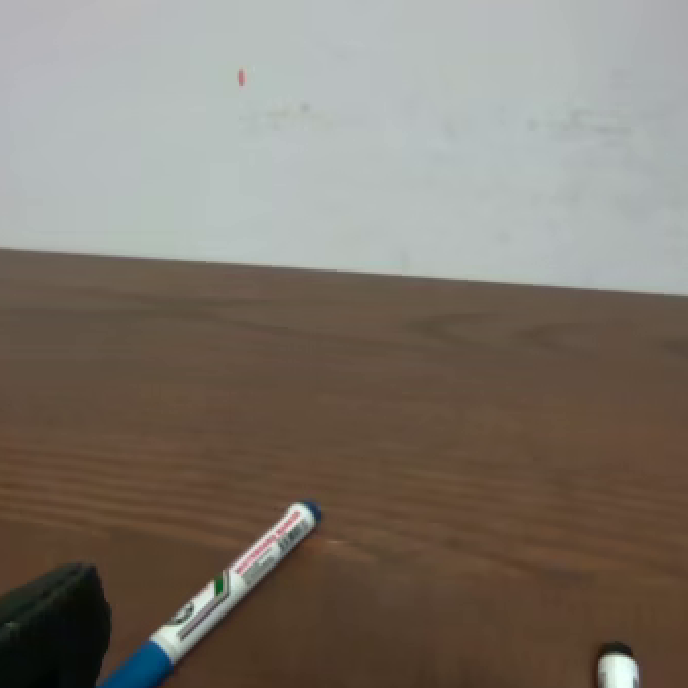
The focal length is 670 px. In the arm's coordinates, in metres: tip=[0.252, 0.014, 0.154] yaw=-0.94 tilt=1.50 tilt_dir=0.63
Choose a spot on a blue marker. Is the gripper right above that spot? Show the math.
Blue marker: pixel (190, 623)
Where the gripper would land: below the image
Error right in the image ~ -0.084 m
Error up in the image ~ 0.117 m
Image right, in the arm's axes = (cos(yaw), sin(yaw)) = (cos(-0.94), sin(-0.94)) = (0.590, -0.808)
Image up, in the arm's axes = (-sin(yaw), cos(yaw)) = (0.808, 0.590)
Move = error right * image right + error up * image up = -0.084 * (0.590, -0.808) + 0.117 * (0.808, 0.590) = (0.045, 0.137) m
New position = tip + move = (0.252, 0.014) + (0.045, 0.137) = (0.297, 0.151) m
Length of the move = sqrt(0.045**2 + 0.137**2) = 0.144 m
Lined up (within 0.02 m)? 0.144 >= 0.02, so no
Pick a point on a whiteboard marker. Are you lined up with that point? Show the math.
Whiteboard marker: pixel (617, 666)
Where the gripper would land: below the image
Error right in the image ~ 0.088 m
Error up in the image ~ 0.100 m
Image right, in the arm's axes = (cos(yaw), sin(yaw)) = (cos(-0.94), sin(-0.94)) = (0.590, -0.808)
Image up, in the arm's axes = (-sin(yaw), cos(yaw)) = (0.808, 0.590)
Move = error right * image right + error up * image up = 0.088 * (0.590, -0.808) + 0.100 * (0.808, 0.590) = (0.133, -0.012) m
New position = tip + move = (0.252, 0.014) + (0.133, -0.012) = (0.385, 0.002) m
Length of the move = sqrt(0.133**2 + (-0.012)**2) = 0.134 m
Lined up (within 0.02 m)? 0.134 >= 0.02, so no
